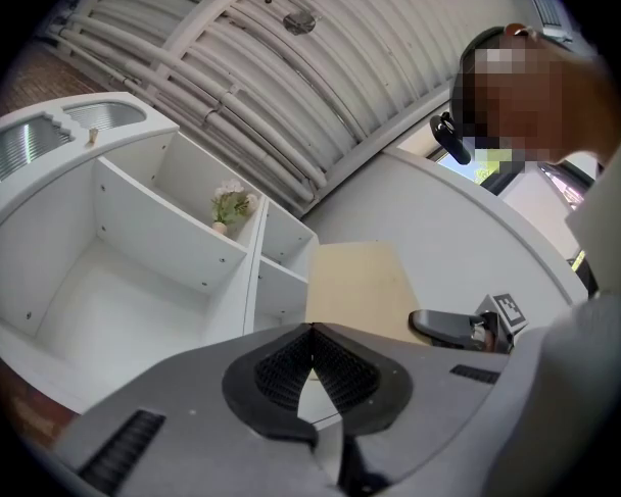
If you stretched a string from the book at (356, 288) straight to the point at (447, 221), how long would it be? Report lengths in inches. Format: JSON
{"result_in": 29.9}
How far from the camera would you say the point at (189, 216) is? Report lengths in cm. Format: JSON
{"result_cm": 25.3}
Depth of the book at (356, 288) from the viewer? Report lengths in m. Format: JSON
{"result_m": 0.220}
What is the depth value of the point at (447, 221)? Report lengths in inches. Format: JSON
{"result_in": 24.2}
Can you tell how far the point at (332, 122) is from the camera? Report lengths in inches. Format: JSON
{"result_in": 46.2}
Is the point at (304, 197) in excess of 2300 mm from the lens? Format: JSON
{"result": false}
